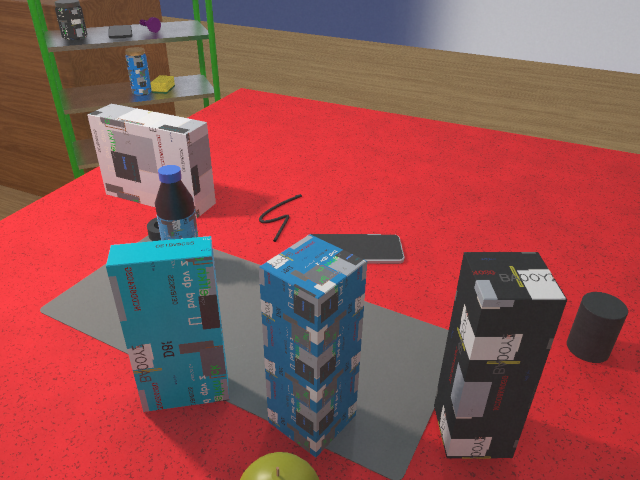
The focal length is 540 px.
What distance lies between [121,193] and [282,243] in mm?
332

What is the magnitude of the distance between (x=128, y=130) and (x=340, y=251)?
0.563 metres

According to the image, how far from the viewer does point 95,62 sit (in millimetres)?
2136

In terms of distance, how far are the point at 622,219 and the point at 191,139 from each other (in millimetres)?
754

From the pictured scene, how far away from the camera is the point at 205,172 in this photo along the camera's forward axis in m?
0.928

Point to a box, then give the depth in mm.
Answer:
[148,149], 902 mm

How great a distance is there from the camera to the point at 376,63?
14.542ft

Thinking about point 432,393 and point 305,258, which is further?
point 432,393

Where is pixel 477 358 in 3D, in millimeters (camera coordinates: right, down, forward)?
(138, 103, 473)

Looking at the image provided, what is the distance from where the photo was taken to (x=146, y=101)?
1857mm

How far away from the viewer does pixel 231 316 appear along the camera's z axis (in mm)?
729

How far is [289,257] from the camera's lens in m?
0.482

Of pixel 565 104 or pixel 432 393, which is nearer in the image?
pixel 432 393

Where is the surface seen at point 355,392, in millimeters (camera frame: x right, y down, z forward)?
(37, 161, 571)

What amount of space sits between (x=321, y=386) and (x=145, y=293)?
18.6cm

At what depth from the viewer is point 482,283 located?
45.2 cm

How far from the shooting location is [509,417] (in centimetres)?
51.8

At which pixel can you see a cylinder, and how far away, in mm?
[596,327], 640 mm

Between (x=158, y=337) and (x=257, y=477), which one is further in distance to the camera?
(x=158, y=337)
